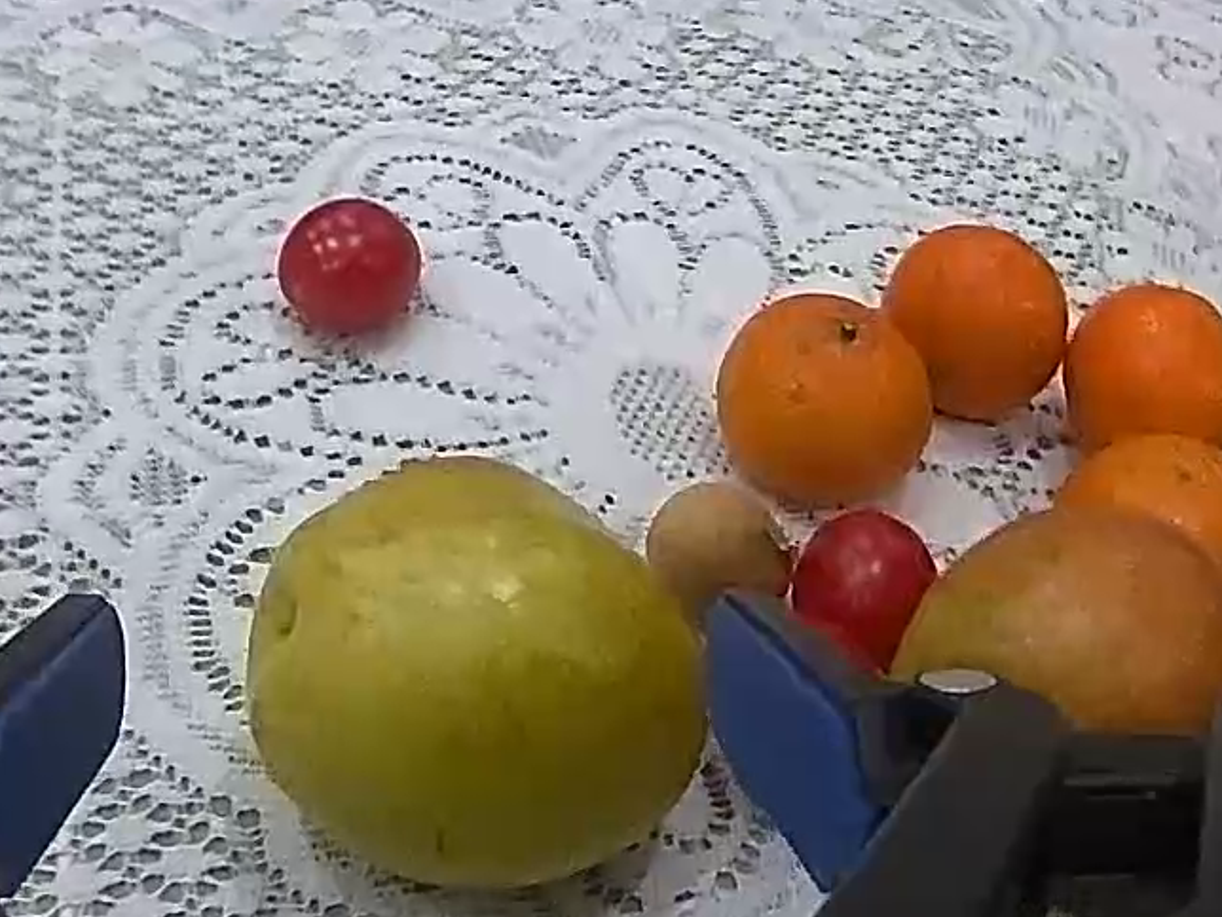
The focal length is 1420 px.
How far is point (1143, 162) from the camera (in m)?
0.42
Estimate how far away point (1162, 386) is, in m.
0.27
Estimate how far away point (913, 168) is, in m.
0.40
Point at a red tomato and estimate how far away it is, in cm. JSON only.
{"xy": [348, 261], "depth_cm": 31.1}
